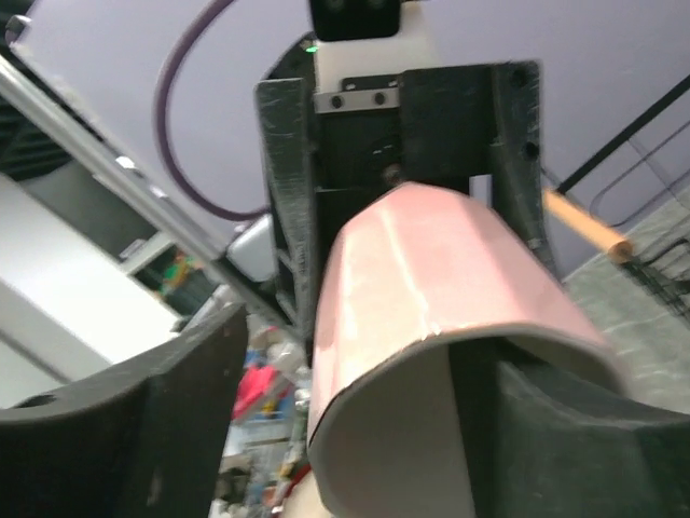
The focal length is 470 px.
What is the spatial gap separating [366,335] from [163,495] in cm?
5.2

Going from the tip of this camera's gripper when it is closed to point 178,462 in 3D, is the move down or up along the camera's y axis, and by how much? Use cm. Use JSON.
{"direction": "down", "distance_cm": 2.3}

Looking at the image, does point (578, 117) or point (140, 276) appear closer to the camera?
point (578, 117)

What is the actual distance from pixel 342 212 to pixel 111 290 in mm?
3595

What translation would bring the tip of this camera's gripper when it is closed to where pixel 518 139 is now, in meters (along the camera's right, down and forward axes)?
(0.073, -0.068, 0.045)

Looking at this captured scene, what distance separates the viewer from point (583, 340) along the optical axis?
98 millimetres

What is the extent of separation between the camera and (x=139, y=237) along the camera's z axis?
12.240ft

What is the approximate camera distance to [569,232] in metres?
0.73

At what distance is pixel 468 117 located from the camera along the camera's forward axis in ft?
0.69

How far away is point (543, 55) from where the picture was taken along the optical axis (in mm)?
647

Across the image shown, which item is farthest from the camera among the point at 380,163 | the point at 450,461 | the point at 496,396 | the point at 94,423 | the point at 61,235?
the point at 61,235

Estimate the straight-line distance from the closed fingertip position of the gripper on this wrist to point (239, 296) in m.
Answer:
0.56

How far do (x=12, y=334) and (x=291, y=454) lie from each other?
9.418ft

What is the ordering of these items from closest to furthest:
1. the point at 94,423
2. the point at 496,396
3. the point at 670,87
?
the point at 94,423, the point at 496,396, the point at 670,87

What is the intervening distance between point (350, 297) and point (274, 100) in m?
0.11

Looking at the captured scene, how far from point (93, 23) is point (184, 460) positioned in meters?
0.83

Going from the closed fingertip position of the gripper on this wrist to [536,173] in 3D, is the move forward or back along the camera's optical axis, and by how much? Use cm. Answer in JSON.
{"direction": "forward", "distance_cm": 4.0}

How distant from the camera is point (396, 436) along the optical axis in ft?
0.47

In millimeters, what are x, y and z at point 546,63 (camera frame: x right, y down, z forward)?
(286, -278, 649)

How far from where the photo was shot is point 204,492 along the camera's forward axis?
4.37 inches

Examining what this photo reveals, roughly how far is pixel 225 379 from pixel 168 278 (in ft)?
12.58

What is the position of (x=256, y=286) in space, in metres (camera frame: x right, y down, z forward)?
(-0.123, 0.038, 0.659)

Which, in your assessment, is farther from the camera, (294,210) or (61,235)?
(61,235)

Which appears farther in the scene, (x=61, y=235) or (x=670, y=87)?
(x=61, y=235)

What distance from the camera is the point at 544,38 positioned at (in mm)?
638

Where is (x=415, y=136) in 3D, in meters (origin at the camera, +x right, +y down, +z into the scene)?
(0.033, -0.057, 0.215)

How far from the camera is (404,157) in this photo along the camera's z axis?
0.22 meters
